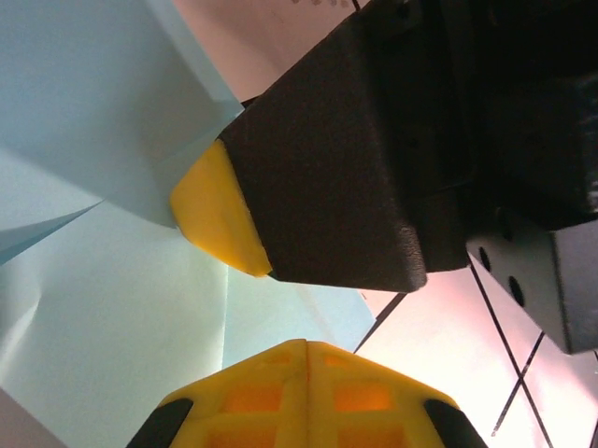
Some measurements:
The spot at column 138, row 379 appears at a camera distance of 0.101m.
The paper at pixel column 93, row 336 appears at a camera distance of 0.096m.
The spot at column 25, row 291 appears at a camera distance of 0.089m.
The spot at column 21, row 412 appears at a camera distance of 0.086m.
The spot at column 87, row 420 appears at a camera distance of 0.093m.
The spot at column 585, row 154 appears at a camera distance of 0.049m.
